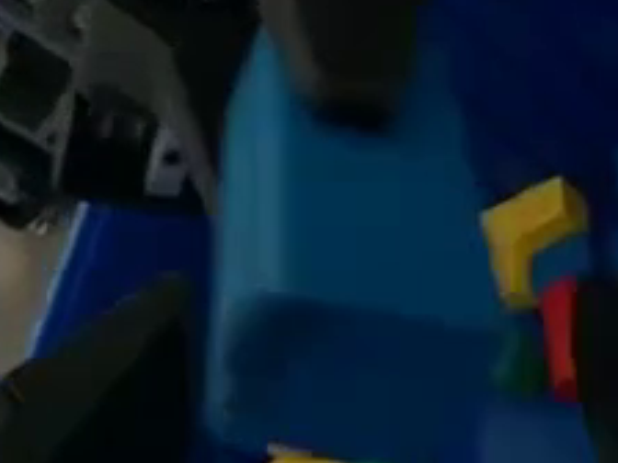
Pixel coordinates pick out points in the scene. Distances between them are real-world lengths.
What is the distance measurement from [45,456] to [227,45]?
0.426 ft

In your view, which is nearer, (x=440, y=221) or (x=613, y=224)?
(x=440, y=221)

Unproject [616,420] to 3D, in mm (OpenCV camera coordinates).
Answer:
(33, 20, 98)

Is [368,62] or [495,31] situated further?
[495,31]

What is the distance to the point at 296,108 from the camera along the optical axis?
0.119m

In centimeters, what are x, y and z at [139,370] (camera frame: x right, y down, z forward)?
(-1.5, 1.2, 8.1)

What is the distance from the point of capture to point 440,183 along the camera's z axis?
4.69 inches

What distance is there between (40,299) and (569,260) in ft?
11.295

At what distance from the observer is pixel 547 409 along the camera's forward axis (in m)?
0.490

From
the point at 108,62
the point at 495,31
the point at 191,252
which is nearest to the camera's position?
the point at 108,62

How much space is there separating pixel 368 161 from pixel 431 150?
0.010 metres

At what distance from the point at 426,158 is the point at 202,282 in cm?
47.9

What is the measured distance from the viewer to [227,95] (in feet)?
0.557

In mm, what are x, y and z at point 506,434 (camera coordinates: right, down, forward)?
(110, 111, 504)

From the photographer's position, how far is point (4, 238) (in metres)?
4.657

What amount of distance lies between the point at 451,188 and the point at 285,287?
0.030 meters

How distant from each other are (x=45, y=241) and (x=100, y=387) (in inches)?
164.31

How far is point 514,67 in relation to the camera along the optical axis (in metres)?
0.454

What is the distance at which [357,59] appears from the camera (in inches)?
4.69

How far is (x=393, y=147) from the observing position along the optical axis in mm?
120

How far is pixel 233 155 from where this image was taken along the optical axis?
0.413 ft

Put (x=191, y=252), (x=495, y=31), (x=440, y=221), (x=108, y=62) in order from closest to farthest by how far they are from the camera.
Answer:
(x=440, y=221) < (x=108, y=62) < (x=495, y=31) < (x=191, y=252)

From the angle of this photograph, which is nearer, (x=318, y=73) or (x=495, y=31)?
(x=318, y=73)
